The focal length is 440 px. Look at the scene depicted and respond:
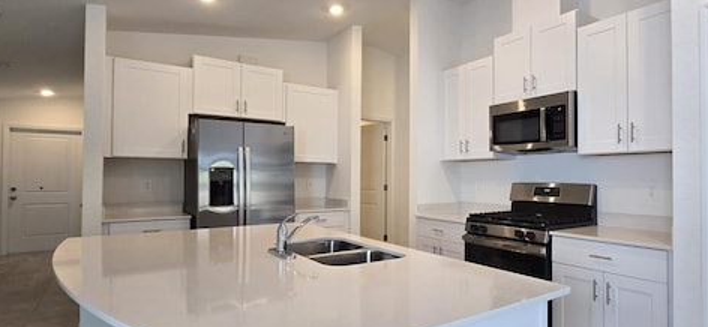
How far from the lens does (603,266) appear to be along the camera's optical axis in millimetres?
2210

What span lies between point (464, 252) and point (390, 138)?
276cm

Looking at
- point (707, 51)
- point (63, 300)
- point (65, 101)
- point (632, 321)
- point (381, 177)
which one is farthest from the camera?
point (65, 101)

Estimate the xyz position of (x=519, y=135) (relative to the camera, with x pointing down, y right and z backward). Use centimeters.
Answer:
(-20, 118, -300)

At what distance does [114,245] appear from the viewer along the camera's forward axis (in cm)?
225

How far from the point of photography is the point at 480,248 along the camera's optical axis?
2892mm

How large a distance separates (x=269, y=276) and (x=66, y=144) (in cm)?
718

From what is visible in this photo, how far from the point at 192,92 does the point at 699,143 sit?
3791 millimetres

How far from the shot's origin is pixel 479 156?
137 inches

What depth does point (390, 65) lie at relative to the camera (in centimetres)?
563

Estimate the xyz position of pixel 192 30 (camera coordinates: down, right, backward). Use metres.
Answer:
(-1.27, -1.52, -4.46)

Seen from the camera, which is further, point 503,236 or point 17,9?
point 17,9

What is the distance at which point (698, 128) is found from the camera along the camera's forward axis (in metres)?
1.72

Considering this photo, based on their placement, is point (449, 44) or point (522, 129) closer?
point (522, 129)

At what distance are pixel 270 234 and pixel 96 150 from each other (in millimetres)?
1920

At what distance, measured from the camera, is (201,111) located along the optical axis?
13.6ft

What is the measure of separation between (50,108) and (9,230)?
188 centimetres

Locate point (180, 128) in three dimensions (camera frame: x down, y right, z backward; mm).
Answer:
(-306, -1495, -4069)

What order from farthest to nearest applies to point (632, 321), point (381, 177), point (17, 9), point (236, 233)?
1. point (381, 177)
2. point (17, 9)
3. point (236, 233)
4. point (632, 321)

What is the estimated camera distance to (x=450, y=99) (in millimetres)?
3798

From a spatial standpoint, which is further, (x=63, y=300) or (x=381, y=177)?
(x=381, y=177)

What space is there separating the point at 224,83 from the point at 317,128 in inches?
39.3

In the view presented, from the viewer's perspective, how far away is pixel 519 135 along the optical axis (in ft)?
9.85
